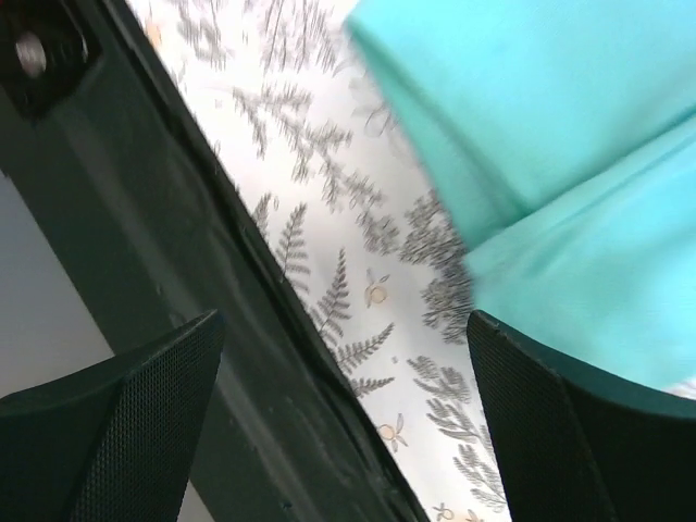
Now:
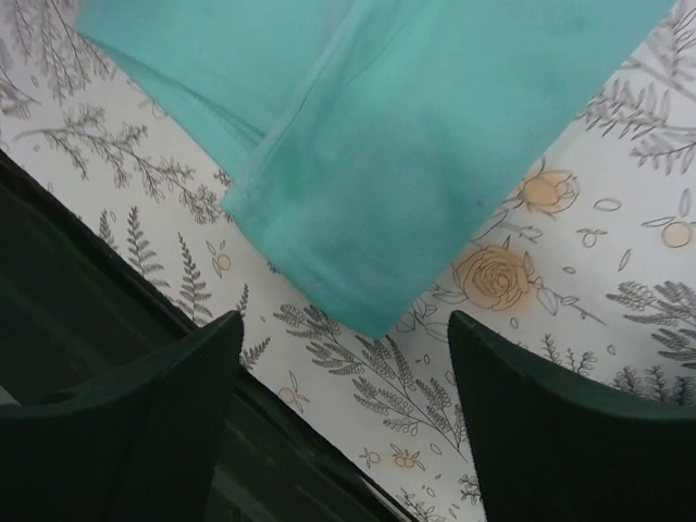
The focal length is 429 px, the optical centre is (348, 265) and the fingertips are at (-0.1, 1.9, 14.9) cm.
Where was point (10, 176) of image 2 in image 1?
[167, 111]
